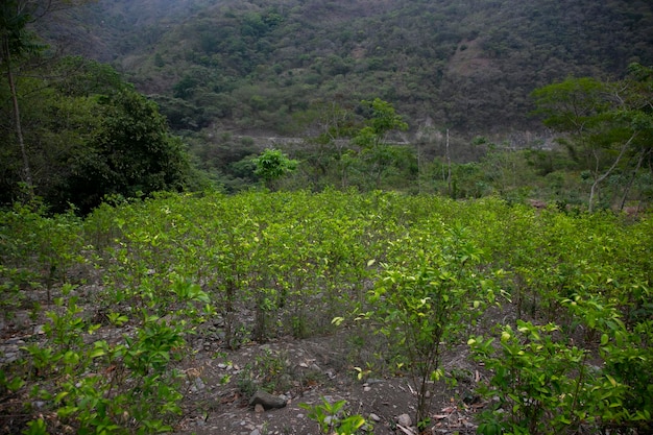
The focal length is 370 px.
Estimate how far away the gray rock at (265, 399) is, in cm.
252.9
